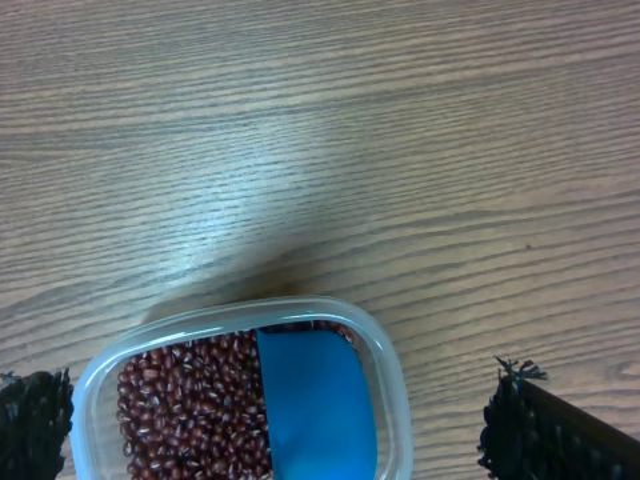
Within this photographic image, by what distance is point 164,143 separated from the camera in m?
0.26

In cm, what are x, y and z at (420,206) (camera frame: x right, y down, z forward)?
(6.4, -2.2, 28.4)

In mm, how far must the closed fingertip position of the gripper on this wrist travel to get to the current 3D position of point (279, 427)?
106

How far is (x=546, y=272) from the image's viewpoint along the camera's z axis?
0.30 m

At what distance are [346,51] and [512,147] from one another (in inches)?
4.91

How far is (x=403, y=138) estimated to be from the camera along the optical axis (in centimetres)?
28.1

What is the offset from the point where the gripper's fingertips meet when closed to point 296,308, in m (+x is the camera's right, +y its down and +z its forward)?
(-0.003, -0.002, 0.110)

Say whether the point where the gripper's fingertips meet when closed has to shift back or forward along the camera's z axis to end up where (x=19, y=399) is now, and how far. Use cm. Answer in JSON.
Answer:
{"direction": "back", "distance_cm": 2.2}

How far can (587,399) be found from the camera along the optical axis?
30.2 centimetres

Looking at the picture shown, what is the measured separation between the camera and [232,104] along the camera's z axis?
26.7cm

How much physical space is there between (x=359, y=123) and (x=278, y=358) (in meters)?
0.15

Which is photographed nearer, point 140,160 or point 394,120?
point 140,160

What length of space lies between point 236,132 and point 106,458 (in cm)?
19.3

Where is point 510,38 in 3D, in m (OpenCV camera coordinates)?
(0.122, -0.131, 0.289)

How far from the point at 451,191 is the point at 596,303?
0.12 m

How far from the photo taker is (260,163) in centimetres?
27.0

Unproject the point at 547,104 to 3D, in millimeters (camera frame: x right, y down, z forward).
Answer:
(148, -88, 293)

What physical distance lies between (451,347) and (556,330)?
0.07 meters

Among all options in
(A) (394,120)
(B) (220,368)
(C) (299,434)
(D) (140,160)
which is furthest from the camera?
(A) (394,120)

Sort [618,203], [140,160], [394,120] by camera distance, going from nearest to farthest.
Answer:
[140,160] < [394,120] < [618,203]

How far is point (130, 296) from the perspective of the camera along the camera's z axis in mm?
262

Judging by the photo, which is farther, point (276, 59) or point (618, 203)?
point (618, 203)

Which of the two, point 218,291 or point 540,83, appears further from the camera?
point 540,83

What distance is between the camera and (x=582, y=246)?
29.8 centimetres

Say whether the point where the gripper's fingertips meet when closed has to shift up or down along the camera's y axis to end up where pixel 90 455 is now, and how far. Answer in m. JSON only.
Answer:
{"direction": "down", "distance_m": 0.067}

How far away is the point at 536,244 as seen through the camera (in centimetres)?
29.4

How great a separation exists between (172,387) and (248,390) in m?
0.04
